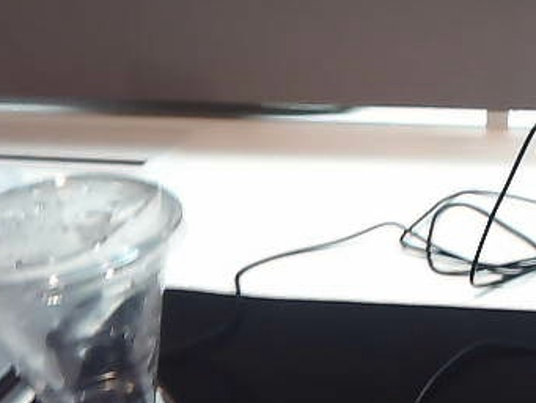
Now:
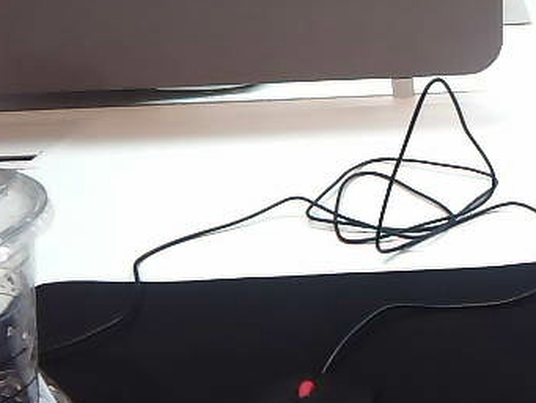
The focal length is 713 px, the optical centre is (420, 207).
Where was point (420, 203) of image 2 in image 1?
[513, 240]
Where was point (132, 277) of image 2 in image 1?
[234, 290]
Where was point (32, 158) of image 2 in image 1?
[143, 163]
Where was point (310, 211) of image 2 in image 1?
[404, 238]
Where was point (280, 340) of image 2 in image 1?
[374, 367]
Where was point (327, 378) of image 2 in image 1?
out of view
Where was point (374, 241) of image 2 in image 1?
[468, 275]
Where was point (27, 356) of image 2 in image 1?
[147, 363]
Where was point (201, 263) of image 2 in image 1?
[299, 281]
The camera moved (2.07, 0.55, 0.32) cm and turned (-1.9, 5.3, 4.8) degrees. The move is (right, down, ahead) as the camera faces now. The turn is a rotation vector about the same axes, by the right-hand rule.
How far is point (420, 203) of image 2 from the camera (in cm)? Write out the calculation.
Match in image 1: (513, 240)
Lens distortion: small
Corrected for the turn = (513, 240) rotated by (1.9, -5.3, -4.8) degrees = (448, 211)
Disparity in x = 448 - 420 = 28 px
Pixels from centre = 448 - 420 = 28 px
Depth = (focal length * move right - pixels from centre * move ahead) / disparity = (713 * 2.07 - 28 * 0.32) / 28 = (1475.91 - 8.96) / 28 = 1466.95 / 28 = 52.4 cm
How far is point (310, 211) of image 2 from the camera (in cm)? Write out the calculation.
Match in image 1: (404, 238)
Lens distortion: small
Corrected for the turn = (404, 238) rotated by (1.9, -5.3, -4.8) degrees = (339, 218)
Disparity in x = 339 - 310 = 29 px
Pixels from centre = 339 - 420 = -81 px
Depth = (focal length * move right - pixels from centre * move ahead) / disparity = (713 * 2.07 - (-81) * 0.32) / 29 = (1475.91 - (-25.92)) / 29 = 1501.83 / 29 = 51.8 cm
